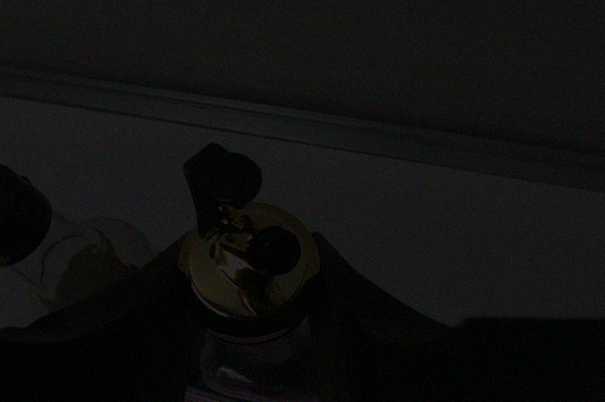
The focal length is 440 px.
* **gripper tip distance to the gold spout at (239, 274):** 3.8 cm.
